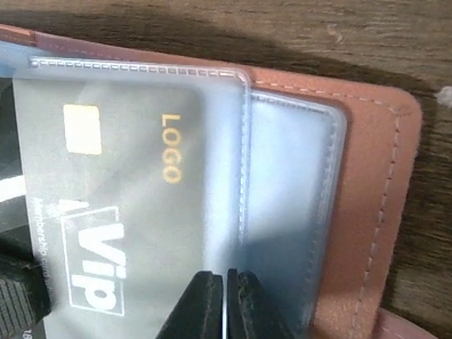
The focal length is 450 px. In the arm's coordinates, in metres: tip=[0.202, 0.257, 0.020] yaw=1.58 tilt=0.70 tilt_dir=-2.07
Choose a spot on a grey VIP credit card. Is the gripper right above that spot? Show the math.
Grey VIP credit card: pixel (110, 152)
Where the gripper would land: (249, 283)
Error right in the image ≈ -0.023 m
Error up in the image ≈ 0.031 m
Image right, in the arm's axes = (cos(yaw), sin(yaw)) = (cos(1.58), sin(1.58)) = (-0.009, 1.000)
Image up, in the arm's axes = (-sin(yaw), cos(yaw)) = (-1.000, -0.009)
Move = error right · image right + error up · image up = -0.023 · (-0.009, 1.000) + 0.031 · (-1.000, -0.009) = (-0.031, -0.023) m
Target = tip + move = (0.202, 0.257) + (-0.031, -0.023) = (0.171, 0.234) m
Distance to move = √((-0.031)² + (-0.023)²) = 0.039 m
Lined up (within 0.02 m)? 0.039 ≥ 0.02, so no
